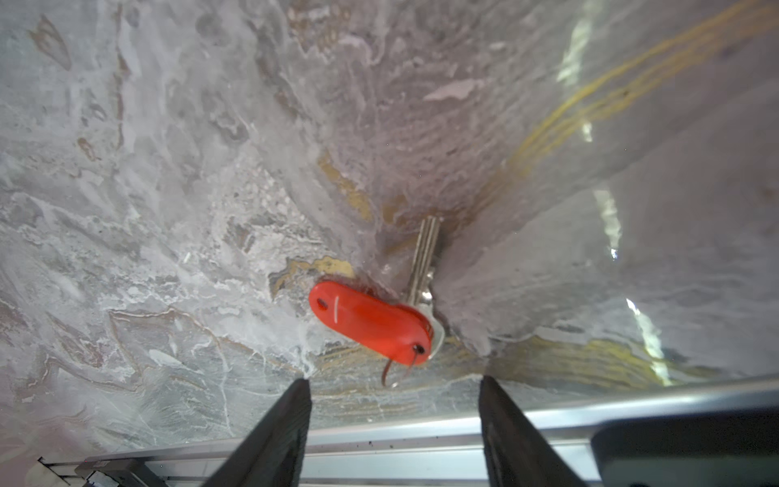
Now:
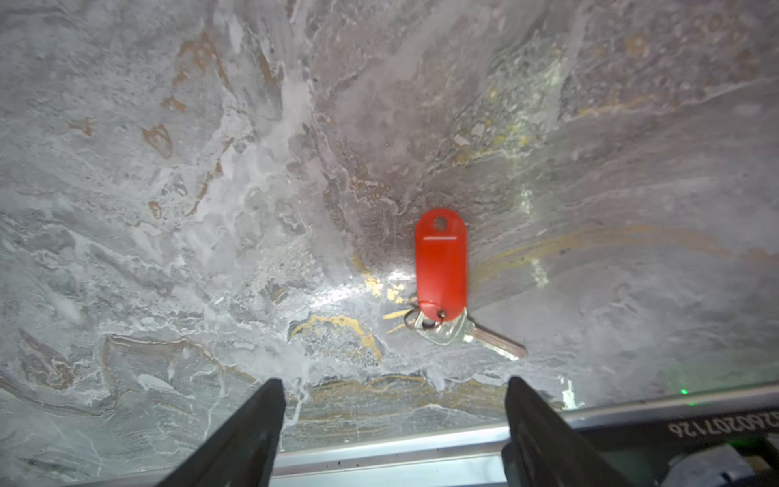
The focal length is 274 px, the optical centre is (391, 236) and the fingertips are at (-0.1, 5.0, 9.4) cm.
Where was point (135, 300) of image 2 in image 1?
[114, 268]
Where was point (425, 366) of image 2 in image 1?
[456, 320]
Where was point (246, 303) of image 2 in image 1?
[214, 256]
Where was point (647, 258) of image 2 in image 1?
out of view
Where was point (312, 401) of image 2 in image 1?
[319, 374]
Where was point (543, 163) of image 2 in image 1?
out of view
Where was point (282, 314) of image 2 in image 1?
[257, 265]
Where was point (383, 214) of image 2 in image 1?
[349, 70]
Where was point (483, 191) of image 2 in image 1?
out of view
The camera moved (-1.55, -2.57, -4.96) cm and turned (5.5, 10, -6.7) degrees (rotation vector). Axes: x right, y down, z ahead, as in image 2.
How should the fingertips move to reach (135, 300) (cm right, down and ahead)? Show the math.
Same point in image 1: (114, 268)
Lens distortion: small
Without the rotation = (114, 268) rotated by (-5.5, -10, 6.7) degrees = (-14, 262)
Parallax in x = -14 - 135 = -149 px
Pixels from centre = -14 - 391 = -405 px
Depth = (focal length * move right - pixels from centre * move ahead) / parallax = (274 * (-1.55) - (-405) * (-4.96)) / (-149) = (-424.7 - 2008.8) / (-149) = -2433.5 / (-149) = 16.3 cm
Right of the camera ≈ -15.3 cm
Down from the camera ≈ 3.6 cm
From the fingertips = (right, down, depth) - fingertips = (-15.3, 3.6, 16.3) - (-0.1, 5.0, 9.4) = (-15.2, -1.4, 6.9) cm
Between the fingers? no
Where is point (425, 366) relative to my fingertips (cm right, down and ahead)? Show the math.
Same point in image 1: (456, 320)
Lens distortion: small
Without the rotation = (456, 320) rotated by (-5.5, -10, 6.7) degrees = (397, 352)
Parallax in x = 397 - 425 = -28 px
Pixels from centre = 397 - 391 = 6 px
Depth = (focal length * move right - pixels from centre * move ahead) / parallax = (274 * (-1.55) - 6 * (-4.96)) / (-28) = (-424.7 - (-29.76)) / (-28) = -394.94 / (-28) = 14.1 cm
Right of the camera ≈ 1.7 cm
Down from the camera ≈ 6.2 cm
From the fingertips = (right, down, depth) - fingertips = (1.7, 6.2, 14.1) - (-0.1, 5.0, 9.4) = (1.8, 1.2, 4.7) cm
Between the fingers? no
